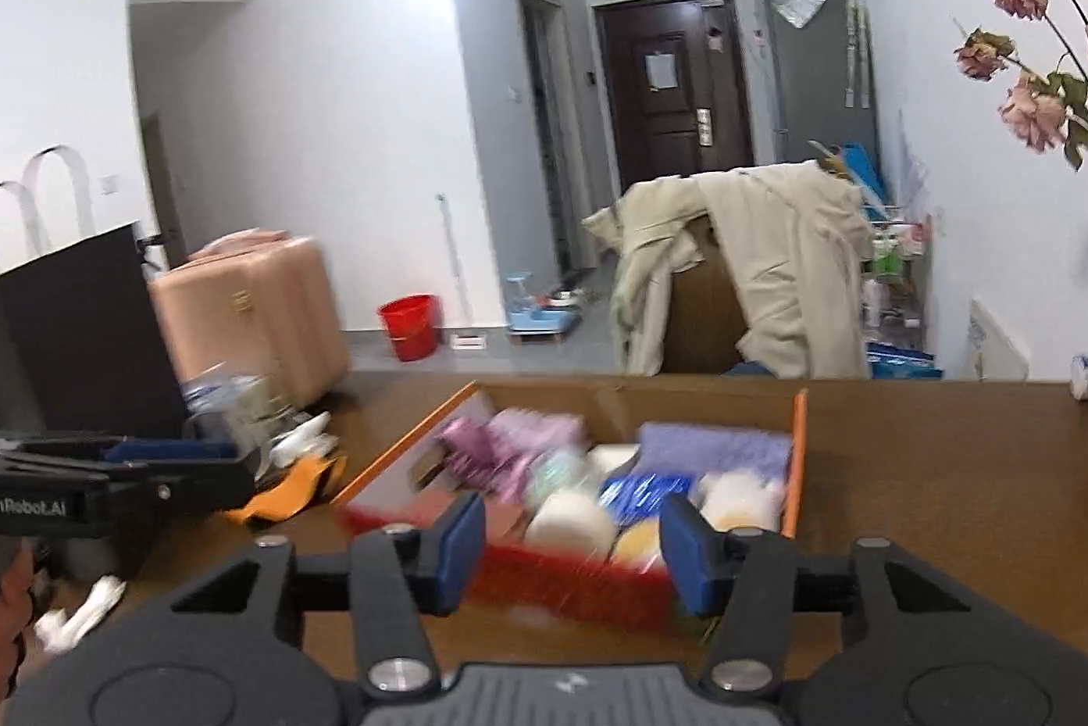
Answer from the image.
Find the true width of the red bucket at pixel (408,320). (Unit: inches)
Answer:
I'd estimate 10.9 inches.
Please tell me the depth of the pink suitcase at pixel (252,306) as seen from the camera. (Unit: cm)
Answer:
Roughly 66.2 centimetres from the viewpoint.
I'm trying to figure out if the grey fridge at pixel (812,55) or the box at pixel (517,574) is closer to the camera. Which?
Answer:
the box
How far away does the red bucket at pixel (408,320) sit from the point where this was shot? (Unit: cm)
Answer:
It's about 307.0 centimetres away.
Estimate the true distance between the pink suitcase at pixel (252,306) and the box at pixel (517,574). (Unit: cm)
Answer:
roughly 52.8 centimetres
